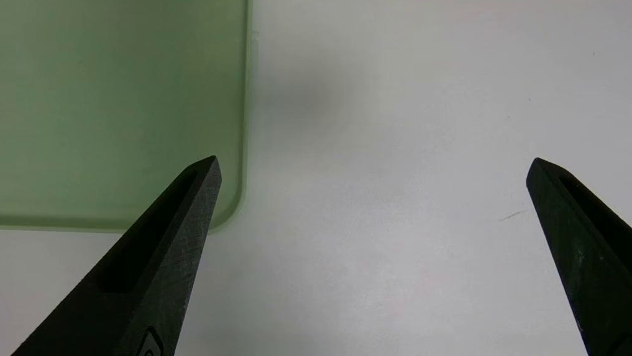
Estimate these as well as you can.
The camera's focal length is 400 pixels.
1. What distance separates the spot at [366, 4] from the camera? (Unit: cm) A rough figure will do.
28 centimeters
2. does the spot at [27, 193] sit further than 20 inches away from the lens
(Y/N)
N
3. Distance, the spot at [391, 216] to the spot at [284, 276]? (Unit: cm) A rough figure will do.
9 centimeters
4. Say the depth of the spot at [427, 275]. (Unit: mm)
295 millimeters
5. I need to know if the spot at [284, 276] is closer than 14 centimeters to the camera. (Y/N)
N
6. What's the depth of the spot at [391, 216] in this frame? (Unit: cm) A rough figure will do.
29 centimeters
